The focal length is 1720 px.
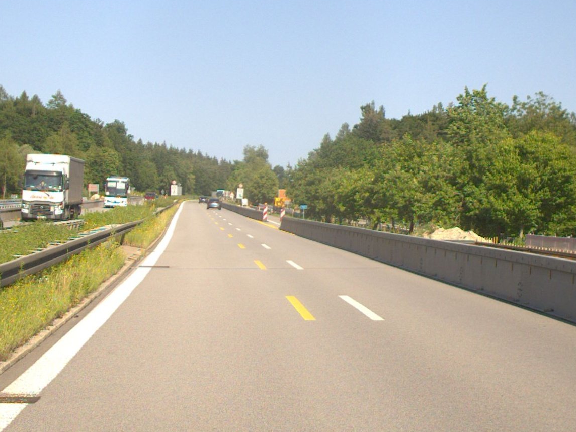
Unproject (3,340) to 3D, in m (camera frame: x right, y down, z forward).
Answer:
(-2.54, 1.10, 15.31)

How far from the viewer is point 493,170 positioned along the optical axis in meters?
73.9

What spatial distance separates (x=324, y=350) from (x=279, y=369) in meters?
2.03

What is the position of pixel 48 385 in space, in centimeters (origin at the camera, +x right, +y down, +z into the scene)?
(-199, 140, 1425)

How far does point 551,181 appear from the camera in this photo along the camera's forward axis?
67830 millimetres

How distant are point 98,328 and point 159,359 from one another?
405cm

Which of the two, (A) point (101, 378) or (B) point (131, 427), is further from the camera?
(A) point (101, 378)

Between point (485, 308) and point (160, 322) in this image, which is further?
point (485, 308)

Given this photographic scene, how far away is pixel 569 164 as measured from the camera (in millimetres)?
67246

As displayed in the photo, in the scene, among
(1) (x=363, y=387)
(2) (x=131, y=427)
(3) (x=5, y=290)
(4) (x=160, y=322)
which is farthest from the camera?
(4) (x=160, y=322)

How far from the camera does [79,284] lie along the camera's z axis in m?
24.9

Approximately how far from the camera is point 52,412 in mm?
12474

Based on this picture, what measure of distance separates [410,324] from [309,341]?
2.81 m

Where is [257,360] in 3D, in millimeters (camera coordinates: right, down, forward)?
(-295, 1397, 16778)

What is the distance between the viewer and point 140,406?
12955mm

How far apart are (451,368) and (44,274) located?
329 inches

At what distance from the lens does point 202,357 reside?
1702cm

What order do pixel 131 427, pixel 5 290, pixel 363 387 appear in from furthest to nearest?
pixel 5 290 → pixel 363 387 → pixel 131 427

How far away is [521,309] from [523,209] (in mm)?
44046

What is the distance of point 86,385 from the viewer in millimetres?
14373

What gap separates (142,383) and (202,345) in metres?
3.99

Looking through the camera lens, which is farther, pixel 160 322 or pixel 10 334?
pixel 160 322

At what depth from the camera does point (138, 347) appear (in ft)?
59.7
